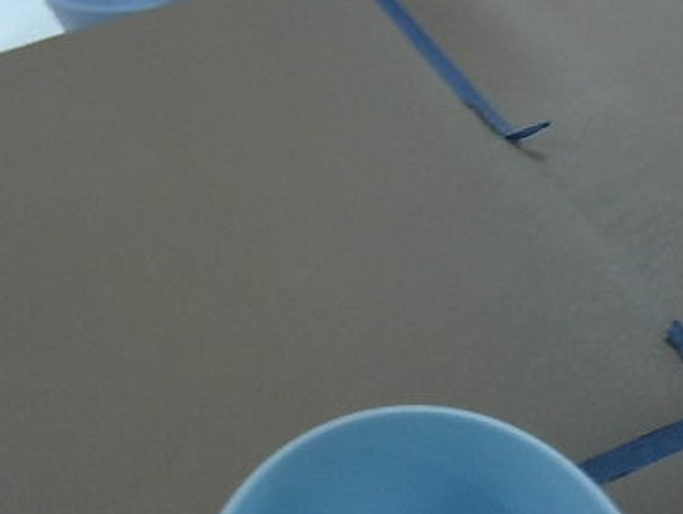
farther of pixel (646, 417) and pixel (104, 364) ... pixel (104, 364)
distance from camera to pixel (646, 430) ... 31.3 cm
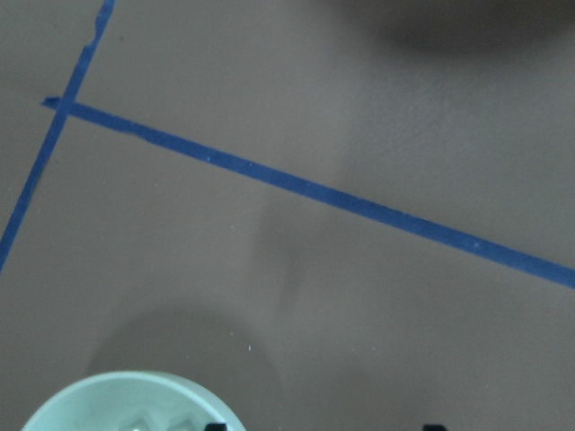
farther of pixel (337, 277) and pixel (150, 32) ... pixel (150, 32)
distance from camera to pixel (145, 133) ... 27.3 cm
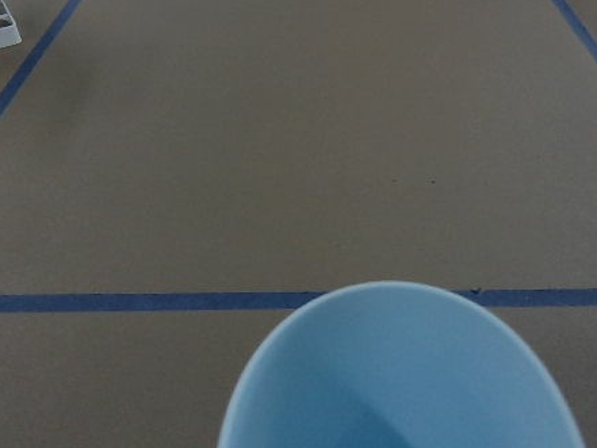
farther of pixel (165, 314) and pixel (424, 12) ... pixel (424, 12)
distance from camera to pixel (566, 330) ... 26.3 cm
